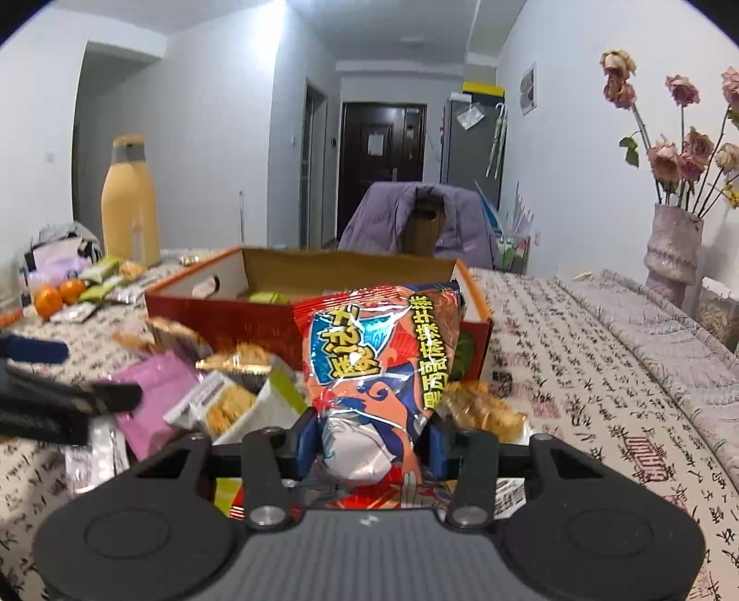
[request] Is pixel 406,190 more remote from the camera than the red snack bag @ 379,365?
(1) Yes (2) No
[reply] (1) Yes
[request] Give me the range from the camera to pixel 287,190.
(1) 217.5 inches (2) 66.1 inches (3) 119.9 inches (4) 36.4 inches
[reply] (3) 119.9 inches
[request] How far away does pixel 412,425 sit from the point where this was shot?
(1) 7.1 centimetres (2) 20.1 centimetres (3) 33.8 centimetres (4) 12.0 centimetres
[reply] (4) 12.0 centimetres
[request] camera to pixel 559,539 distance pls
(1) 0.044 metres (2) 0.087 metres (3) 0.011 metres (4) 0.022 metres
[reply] (1) 0.044 metres
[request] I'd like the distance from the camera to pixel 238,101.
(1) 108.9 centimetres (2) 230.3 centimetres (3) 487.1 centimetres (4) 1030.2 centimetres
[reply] (2) 230.3 centimetres
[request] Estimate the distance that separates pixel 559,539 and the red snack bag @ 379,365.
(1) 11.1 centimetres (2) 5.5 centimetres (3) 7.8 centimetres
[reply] (1) 11.1 centimetres
